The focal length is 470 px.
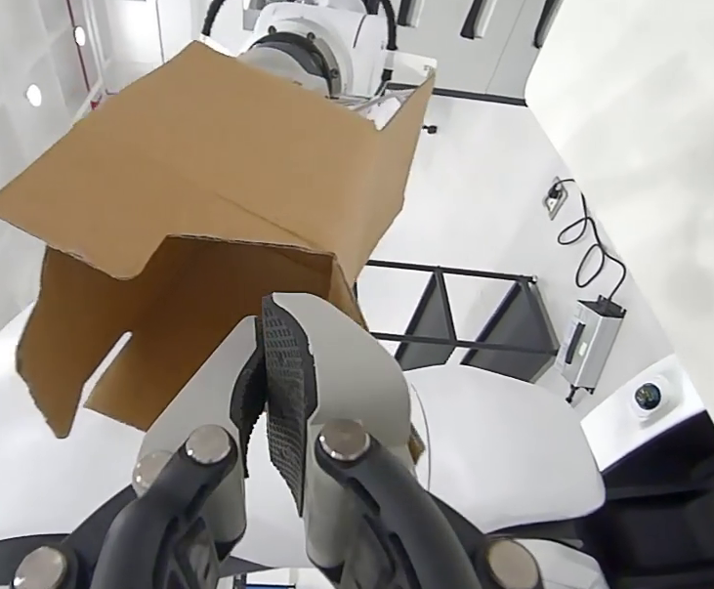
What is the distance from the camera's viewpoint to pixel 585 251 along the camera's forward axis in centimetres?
167.2

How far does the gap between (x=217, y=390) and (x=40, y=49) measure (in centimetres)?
663.3

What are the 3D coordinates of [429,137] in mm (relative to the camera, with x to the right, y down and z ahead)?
(442, -1019, 3202)

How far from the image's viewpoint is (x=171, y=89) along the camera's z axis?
150 mm

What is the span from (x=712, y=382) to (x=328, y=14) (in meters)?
0.42

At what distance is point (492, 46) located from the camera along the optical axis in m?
0.99

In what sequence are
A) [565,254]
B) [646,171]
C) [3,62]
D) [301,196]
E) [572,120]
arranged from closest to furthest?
[301,196]
[646,171]
[572,120]
[565,254]
[3,62]

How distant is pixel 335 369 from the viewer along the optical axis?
0.10 meters

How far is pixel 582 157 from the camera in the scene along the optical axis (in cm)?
59.8

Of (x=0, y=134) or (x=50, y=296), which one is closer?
(x=50, y=296)

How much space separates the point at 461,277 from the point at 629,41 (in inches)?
79.28

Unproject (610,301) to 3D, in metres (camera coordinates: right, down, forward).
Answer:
(0.791, 0.026, 1.554)

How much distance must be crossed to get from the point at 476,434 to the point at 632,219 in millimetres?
275

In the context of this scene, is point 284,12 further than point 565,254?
No

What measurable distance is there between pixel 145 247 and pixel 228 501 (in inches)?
2.44

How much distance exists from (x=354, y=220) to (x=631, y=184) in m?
0.47

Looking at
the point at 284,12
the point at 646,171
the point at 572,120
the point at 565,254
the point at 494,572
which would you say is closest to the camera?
the point at 494,572

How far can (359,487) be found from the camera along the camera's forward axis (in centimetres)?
7.6

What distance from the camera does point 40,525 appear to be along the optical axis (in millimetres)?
280

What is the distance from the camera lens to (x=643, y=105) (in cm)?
51.1

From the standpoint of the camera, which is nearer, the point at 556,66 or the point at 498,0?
the point at 556,66

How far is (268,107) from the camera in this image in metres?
0.16

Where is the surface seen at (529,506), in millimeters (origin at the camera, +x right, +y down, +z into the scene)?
(160, 200, 441)
